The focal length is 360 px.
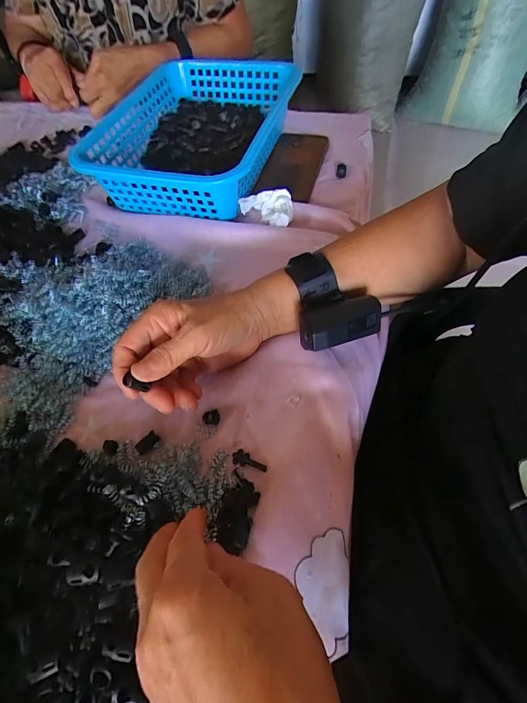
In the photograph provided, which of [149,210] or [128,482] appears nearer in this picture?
[128,482]

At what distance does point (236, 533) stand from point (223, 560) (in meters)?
0.063

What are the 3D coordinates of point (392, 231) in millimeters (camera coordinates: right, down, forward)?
(116, -108, 325)

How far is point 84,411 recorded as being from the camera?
325 millimetres

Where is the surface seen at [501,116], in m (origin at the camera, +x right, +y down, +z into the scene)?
(0.891, -0.882, 1.355)

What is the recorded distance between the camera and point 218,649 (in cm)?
13.7

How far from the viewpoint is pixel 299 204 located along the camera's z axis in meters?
0.439

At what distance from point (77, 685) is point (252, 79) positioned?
697 millimetres

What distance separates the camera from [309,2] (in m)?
1.382

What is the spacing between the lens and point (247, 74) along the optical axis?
549 mm

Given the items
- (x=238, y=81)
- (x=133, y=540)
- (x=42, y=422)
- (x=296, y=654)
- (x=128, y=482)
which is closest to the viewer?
(x=296, y=654)

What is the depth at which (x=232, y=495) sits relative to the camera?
0.275 metres

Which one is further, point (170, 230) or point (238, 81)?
point (238, 81)

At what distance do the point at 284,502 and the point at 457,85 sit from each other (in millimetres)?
1635

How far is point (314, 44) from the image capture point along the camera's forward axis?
150.0cm

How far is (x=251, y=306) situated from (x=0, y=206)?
0.372 m

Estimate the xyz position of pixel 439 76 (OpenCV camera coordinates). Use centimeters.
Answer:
(65.8, -103.1, 135.6)

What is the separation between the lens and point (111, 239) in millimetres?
446

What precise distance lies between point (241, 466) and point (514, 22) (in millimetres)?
1683

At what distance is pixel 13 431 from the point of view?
1.005 feet

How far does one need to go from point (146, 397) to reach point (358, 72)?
5.133 feet

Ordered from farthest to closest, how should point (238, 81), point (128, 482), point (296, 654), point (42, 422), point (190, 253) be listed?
point (238, 81) → point (190, 253) → point (42, 422) → point (128, 482) → point (296, 654)

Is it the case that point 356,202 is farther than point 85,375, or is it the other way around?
point 356,202
